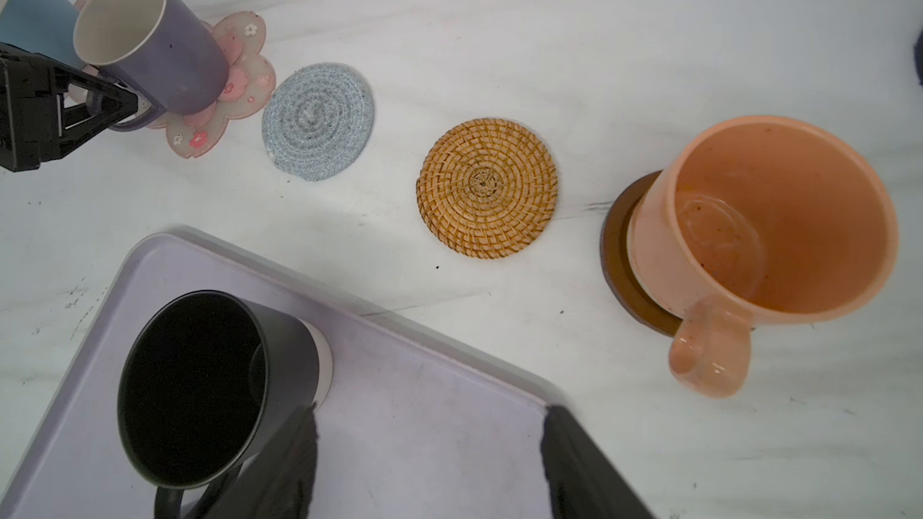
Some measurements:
Horizontal and vertical move so the jaws point at the purple-grey cup at (140, 6)? [inches] A rough figure will do. Reply in plain English.
Answer: 10 inches to the left and 3 inches up in the tool frame.
Checking: how far is the black mug at (225, 360) from my camera right now? [inches] A rough figure will do. Tell me briefly.
Answer: Somewhere near 11 inches.
How far ahead of the fingertips, along the approach axis, is the dark brown coaster at (629, 292)? [inches] A rough figure will do. Tell me briefly.
Answer: About 6 inches, forward only.
Estimate how far the black mug at (225, 360) sits to the left or right of the gripper tips. [inches] A rough figure will do. Tell me briefly.
Answer: Close to 5 inches to the left.
